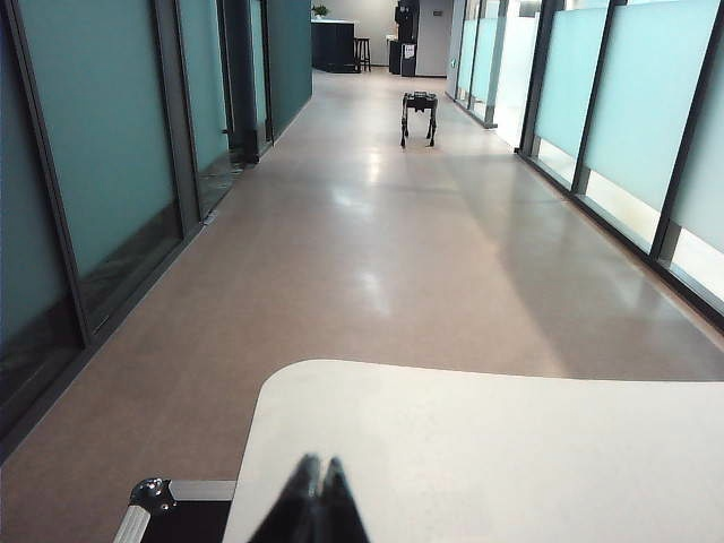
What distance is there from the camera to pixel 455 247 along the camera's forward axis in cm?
277.9

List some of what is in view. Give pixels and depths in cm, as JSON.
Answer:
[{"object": "white table", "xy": [487, 454], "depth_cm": 34.4}]

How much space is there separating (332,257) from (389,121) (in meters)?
3.756

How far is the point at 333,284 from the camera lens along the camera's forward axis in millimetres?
2327

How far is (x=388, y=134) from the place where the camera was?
17.877 ft

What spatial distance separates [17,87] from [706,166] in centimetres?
259.8

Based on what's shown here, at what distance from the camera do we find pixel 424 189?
377.0 centimetres

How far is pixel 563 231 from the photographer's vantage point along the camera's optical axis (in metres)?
3.066

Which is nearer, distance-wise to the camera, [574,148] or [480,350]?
[480,350]

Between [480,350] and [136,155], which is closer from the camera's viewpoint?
[480,350]

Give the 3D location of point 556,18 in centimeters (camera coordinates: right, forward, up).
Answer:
(153.9, 430.8, 212.4)

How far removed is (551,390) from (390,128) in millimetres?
5527

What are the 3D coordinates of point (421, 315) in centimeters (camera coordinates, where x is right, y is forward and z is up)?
(20.4, 209.8, -17.2)

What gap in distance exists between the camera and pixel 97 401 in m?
1.571

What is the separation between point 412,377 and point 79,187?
174.0cm

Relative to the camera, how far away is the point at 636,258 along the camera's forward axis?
2.712m

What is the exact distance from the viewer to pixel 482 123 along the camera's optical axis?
6.099m
